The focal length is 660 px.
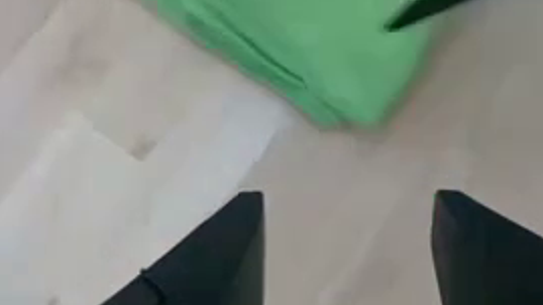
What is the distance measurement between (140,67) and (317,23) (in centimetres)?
9.8

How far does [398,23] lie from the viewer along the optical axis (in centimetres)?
24.3

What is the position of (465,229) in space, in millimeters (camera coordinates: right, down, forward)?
(27, 10, 90)

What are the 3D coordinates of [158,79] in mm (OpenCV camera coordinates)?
(-60, -39, 350)

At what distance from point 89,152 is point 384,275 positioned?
0.541ft

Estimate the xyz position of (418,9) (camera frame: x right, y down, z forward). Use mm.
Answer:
(54, -52, 232)

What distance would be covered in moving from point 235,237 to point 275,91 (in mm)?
262

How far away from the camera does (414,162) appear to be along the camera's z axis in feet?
1.108

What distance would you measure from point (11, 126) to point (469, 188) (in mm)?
243

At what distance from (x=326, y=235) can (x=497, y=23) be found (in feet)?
0.481

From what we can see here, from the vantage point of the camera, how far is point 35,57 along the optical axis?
13.98 inches

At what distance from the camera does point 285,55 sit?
34.6cm

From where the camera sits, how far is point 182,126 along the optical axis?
346 mm

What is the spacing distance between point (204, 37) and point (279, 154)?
0.248ft

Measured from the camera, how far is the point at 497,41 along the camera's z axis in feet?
1.129

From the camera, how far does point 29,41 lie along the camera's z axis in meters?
0.357

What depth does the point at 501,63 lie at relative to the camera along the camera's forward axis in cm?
34.3

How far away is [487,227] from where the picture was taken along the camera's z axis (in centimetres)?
9.0
